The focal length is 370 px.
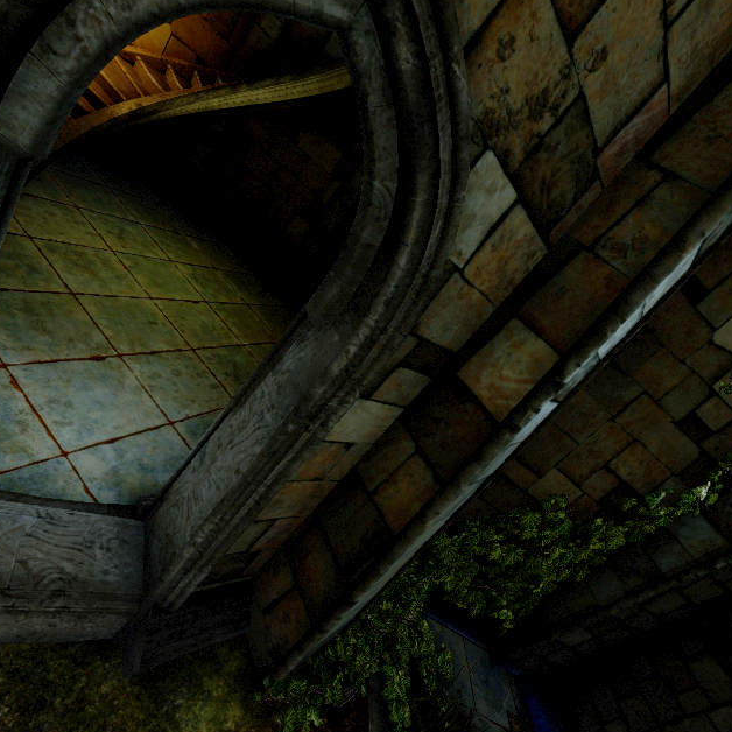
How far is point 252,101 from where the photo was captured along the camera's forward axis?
670cm

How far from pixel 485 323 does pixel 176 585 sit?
285 centimetres

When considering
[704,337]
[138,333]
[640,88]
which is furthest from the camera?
[138,333]

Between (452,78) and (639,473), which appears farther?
(639,473)

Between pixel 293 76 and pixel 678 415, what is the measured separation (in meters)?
7.61

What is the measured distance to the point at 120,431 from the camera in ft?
12.8

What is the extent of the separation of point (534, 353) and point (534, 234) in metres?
0.68

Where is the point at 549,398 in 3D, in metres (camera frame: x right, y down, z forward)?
(1.04, 0.18, 2.12)

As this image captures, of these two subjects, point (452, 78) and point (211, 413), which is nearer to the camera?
point (452, 78)

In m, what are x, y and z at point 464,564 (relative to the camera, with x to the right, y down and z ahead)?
(1.23, 2.50, 4.69)

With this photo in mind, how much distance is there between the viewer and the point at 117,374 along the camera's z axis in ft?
14.4

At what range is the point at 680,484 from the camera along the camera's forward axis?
15.0 ft

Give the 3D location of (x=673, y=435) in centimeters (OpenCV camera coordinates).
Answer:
(354, 80, 431)

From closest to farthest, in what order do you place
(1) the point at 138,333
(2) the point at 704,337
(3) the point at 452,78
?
(3) the point at 452,78, (2) the point at 704,337, (1) the point at 138,333

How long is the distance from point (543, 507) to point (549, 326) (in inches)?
116

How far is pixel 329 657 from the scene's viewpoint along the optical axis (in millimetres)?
3489

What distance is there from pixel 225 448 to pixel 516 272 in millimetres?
2223

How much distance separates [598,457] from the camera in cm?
439

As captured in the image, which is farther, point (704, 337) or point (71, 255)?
point (71, 255)

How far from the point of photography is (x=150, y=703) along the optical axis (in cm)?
270

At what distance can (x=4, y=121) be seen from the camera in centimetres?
127

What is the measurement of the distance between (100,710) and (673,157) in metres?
4.91

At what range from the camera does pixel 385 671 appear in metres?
3.63
